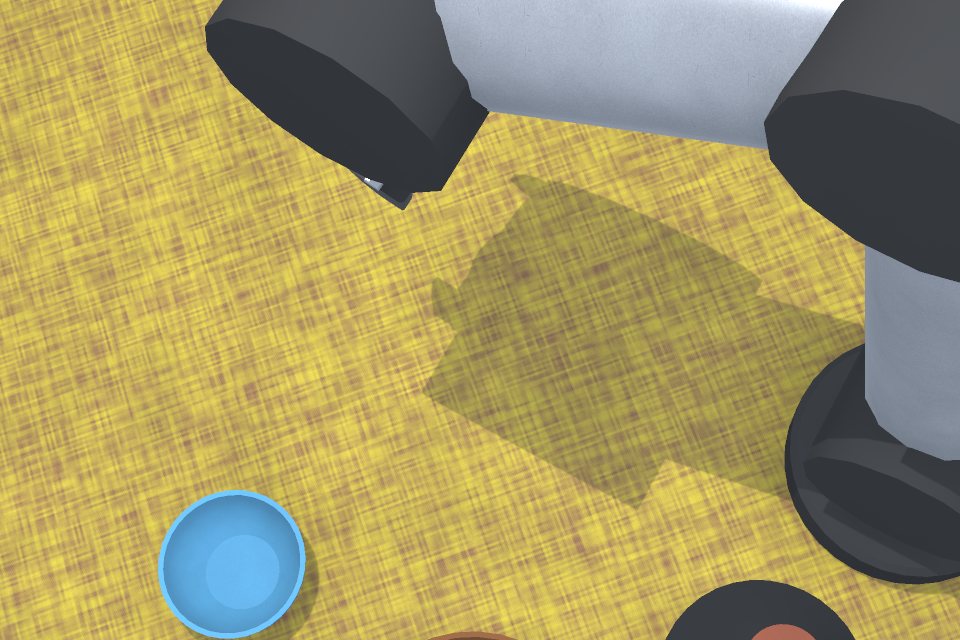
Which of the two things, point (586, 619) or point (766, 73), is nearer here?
point (766, 73)

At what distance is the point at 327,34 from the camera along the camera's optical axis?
0.53m

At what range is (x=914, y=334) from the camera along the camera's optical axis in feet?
2.04

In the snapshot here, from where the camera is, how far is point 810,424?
0.89 m

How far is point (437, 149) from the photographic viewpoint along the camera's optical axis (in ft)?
1.83

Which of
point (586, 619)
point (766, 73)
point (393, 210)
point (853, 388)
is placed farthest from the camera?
point (393, 210)

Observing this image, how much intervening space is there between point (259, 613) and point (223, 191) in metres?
0.27

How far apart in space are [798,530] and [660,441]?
9.5cm

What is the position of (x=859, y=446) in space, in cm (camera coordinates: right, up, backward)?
(18.5, -6.2, -75.7)

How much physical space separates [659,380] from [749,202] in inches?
5.08

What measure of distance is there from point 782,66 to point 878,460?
0.31 metres

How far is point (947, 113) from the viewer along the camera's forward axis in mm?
432

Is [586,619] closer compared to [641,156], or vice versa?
[586,619]

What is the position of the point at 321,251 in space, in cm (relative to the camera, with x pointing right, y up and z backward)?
(-10.0, 4.3, -97.7)

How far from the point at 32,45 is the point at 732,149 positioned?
0.47 m

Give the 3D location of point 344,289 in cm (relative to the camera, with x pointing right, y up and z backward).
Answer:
(-8.4, 1.9, -96.8)

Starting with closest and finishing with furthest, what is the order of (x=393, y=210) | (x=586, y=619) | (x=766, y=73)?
(x=766, y=73) → (x=586, y=619) → (x=393, y=210)

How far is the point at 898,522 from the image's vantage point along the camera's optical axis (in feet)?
2.64

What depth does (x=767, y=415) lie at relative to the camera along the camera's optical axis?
924mm

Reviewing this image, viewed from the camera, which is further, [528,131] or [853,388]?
[528,131]

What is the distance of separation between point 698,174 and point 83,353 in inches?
15.73

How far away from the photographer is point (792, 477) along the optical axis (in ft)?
2.90

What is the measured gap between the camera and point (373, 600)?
90.5 centimetres
